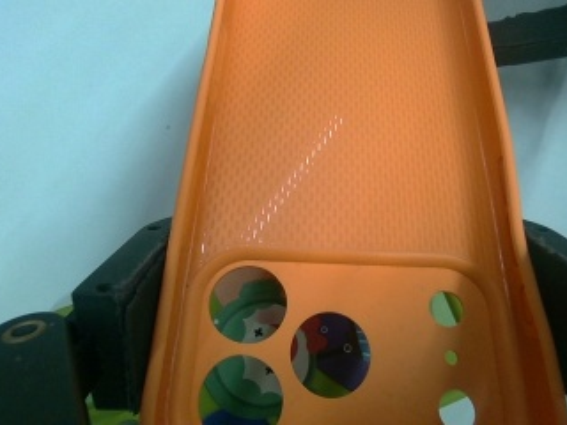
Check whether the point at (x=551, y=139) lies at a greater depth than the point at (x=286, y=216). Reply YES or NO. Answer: YES
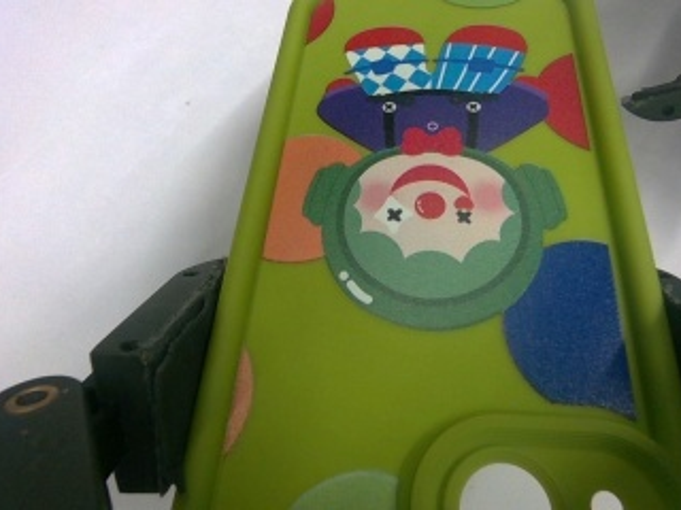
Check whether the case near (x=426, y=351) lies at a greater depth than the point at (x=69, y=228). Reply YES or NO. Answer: NO
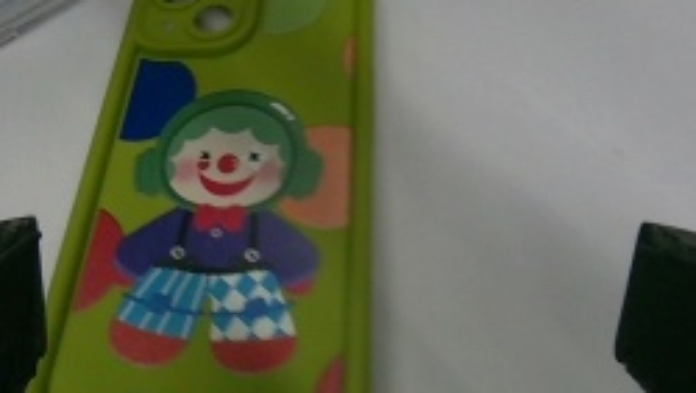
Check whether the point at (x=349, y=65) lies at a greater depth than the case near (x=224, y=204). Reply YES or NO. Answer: YES
